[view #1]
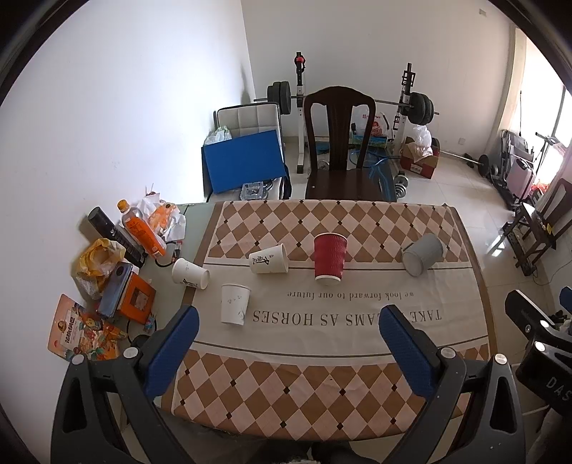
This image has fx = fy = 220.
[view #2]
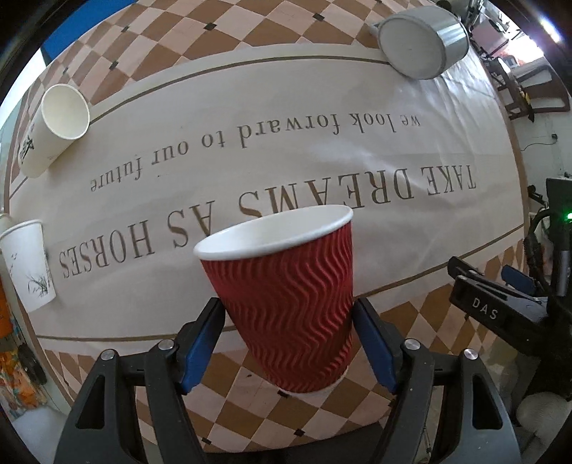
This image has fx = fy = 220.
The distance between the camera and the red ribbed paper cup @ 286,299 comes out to 8.5 centimeters.
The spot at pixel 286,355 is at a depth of 9.5 centimeters.
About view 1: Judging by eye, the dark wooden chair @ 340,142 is 119.4 centimeters from the camera.
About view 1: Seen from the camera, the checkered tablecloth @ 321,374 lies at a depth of 41.0 centimeters.
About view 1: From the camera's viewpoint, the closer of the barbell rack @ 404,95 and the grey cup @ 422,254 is the grey cup.
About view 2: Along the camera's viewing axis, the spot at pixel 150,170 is 14.8 centimeters out.
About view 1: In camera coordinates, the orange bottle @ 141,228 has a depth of 51.7 centimeters.
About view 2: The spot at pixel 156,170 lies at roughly 14.8 centimeters from the camera.
